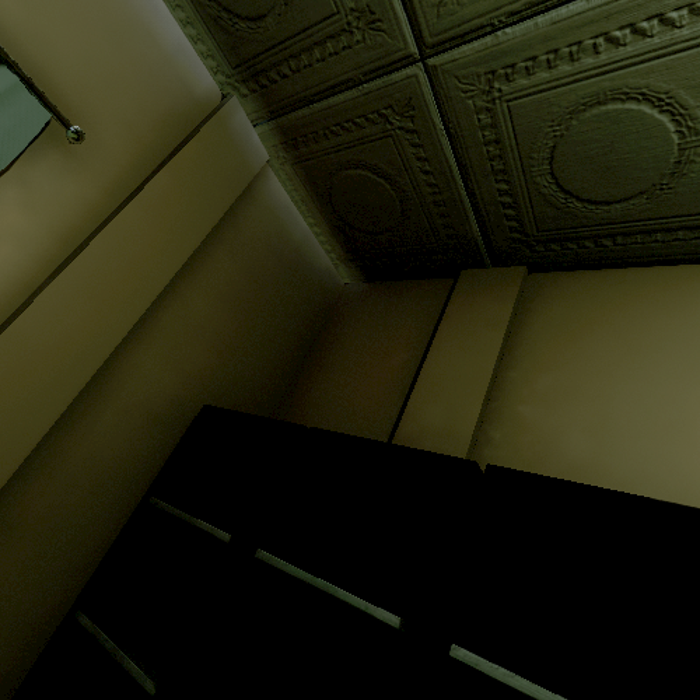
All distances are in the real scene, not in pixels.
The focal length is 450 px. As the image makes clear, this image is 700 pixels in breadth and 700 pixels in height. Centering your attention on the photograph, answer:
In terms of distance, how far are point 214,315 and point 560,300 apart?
1.47 meters

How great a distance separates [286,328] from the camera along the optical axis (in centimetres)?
232

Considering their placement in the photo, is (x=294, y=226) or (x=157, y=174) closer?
(x=157, y=174)

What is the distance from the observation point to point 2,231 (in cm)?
133

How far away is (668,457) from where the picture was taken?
135 cm

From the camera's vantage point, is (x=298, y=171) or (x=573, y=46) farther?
(x=298, y=171)

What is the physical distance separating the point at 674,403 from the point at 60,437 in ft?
6.56

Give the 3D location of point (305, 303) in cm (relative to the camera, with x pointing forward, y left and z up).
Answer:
(243, 25, 26)

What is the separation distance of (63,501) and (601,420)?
1834mm

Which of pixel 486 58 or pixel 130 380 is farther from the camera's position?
pixel 130 380

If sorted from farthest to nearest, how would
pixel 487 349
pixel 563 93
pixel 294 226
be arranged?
pixel 294 226 → pixel 487 349 → pixel 563 93

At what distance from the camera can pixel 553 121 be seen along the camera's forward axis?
1503mm

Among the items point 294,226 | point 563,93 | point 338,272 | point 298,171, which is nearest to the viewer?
point 563,93

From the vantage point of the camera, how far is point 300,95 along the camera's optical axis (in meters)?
1.80

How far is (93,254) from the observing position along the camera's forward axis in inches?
58.4

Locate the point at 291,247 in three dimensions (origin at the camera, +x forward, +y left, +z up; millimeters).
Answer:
(2320, 307, 536)

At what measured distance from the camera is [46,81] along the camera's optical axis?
1403 mm

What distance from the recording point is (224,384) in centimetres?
202

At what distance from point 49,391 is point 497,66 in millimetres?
1768

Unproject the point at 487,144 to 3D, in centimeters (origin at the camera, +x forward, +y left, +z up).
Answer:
(166, -50, 75)

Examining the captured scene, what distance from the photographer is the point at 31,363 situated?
136 cm

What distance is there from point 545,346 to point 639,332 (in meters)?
0.31

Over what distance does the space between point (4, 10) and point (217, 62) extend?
28.7 inches
